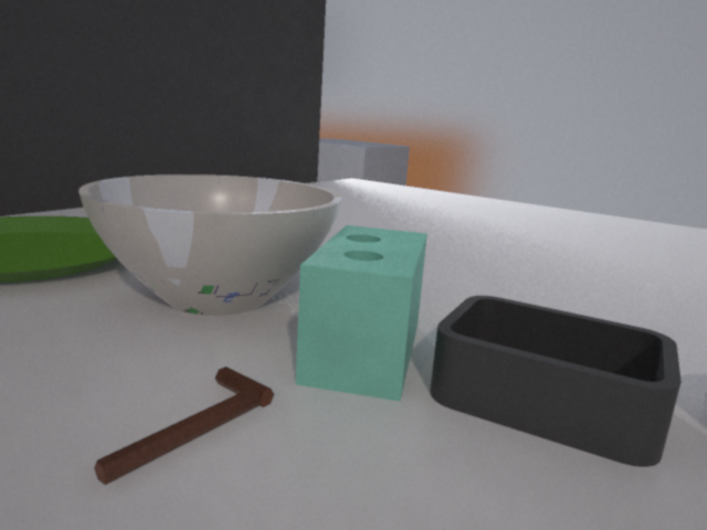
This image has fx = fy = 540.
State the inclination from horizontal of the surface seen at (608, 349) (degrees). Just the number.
90
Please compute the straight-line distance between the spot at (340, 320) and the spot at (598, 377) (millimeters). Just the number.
99
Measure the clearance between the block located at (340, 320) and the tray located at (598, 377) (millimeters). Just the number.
12
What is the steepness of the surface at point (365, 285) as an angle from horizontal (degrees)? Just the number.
90
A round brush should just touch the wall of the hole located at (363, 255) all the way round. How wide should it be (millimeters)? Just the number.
18
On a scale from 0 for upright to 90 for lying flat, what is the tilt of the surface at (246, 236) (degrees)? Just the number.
20
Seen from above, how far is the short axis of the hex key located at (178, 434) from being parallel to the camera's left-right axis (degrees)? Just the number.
36
